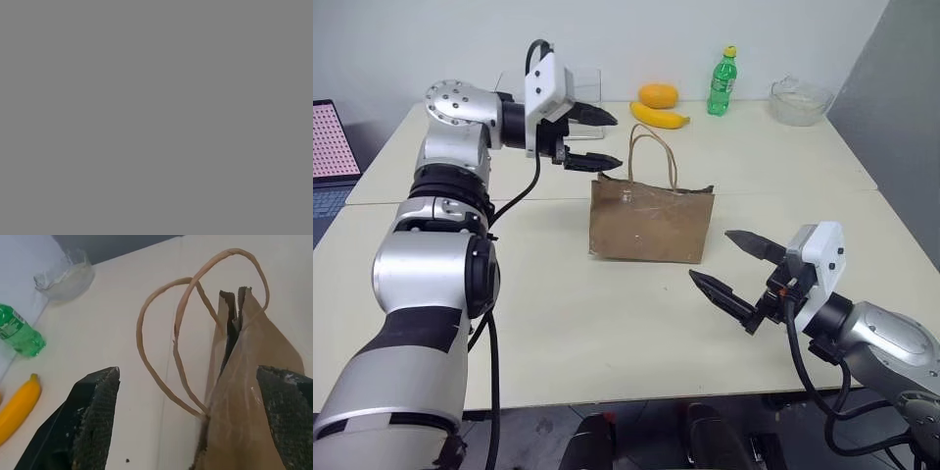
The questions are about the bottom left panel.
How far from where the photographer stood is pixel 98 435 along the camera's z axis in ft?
0.247

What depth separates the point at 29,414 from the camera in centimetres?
44.3

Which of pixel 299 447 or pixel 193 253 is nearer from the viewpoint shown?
pixel 299 447

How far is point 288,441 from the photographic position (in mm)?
76

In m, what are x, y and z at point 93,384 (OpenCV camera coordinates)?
(-0.020, 0.010, 0.079)

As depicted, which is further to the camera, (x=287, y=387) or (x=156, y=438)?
(x=156, y=438)

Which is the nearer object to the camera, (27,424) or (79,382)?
(79,382)

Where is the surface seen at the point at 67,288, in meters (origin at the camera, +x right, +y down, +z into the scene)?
(-0.227, -0.163, 0.639)

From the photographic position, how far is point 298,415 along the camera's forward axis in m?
0.071

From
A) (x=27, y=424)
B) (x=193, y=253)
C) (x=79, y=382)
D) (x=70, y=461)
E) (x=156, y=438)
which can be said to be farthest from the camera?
(x=193, y=253)

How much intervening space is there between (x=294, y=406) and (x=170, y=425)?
25.6cm

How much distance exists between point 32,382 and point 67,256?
17.71 inches

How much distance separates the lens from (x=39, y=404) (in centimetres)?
44.9

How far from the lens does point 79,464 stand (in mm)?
62

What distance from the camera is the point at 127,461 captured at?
1.018 feet

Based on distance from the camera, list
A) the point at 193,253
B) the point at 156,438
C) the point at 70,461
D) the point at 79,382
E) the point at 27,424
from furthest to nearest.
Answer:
the point at 193,253 > the point at 27,424 > the point at 156,438 > the point at 79,382 > the point at 70,461

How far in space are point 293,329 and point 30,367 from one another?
1.665 ft

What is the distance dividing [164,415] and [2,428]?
0.920 feet

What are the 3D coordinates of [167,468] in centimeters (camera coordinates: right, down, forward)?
(1.3, 13.4, 28.3)

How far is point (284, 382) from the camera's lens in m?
0.080

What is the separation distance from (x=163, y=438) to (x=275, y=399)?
0.798 ft

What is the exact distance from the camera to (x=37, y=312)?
2.215ft
